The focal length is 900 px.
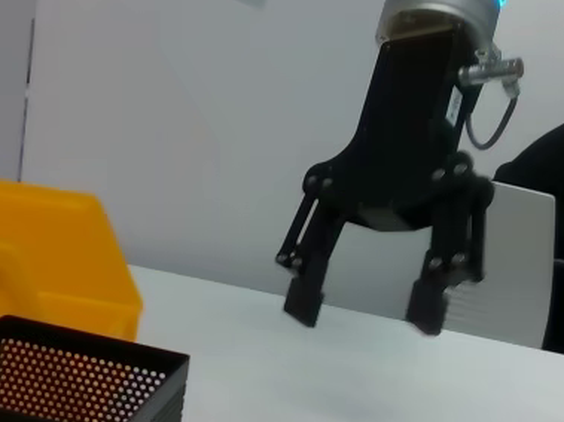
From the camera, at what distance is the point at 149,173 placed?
34.16 inches

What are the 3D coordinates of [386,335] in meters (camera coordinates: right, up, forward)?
(0.084, -0.101, 0.736)

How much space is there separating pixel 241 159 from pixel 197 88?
79mm

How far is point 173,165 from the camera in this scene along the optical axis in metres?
0.866

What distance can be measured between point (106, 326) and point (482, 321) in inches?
40.70

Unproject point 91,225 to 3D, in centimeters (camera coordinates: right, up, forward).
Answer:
(-10.8, -0.8, 51.0)

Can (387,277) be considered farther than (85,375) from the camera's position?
Yes

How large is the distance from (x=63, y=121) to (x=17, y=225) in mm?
368

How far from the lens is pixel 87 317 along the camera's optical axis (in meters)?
0.513

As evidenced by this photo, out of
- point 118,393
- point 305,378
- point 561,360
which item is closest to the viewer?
point 118,393

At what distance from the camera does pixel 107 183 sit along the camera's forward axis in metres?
0.872

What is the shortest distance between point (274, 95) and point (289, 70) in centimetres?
2.7

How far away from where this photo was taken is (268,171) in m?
0.862

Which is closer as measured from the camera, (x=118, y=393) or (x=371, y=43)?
(x=118, y=393)

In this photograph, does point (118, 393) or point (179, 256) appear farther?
point (179, 256)

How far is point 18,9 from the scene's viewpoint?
81.8 centimetres

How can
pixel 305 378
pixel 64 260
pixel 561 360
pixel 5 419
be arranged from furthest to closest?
pixel 561 360, pixel 305 378, pixel 64 260, pixel 5 419

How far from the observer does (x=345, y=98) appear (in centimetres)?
84.7

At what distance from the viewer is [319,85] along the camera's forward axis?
0.846m

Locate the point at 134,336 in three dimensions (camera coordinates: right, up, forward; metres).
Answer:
(-0.085, -0.073, 0.519)

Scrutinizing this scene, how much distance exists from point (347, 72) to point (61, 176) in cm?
29.1

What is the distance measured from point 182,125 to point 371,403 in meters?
0.371

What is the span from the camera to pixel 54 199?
0.511 m
